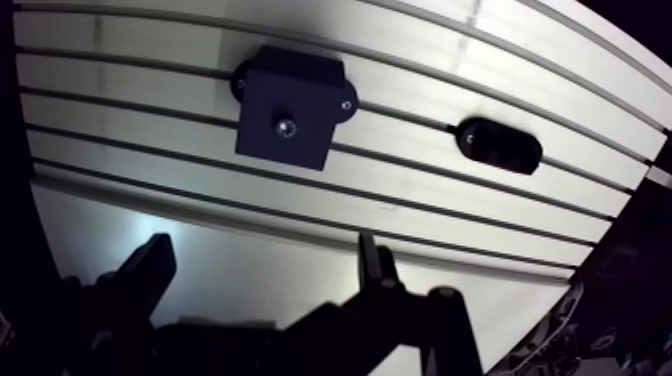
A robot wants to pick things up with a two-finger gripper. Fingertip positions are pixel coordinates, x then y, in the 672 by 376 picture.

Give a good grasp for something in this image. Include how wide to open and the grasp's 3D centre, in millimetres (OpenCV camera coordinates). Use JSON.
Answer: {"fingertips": [[236, 100], [343, 122]], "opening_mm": 90, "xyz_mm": [-34, -71, 304]}

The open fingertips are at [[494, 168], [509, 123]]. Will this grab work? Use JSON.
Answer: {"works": true}

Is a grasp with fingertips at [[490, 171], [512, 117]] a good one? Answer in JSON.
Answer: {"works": true}

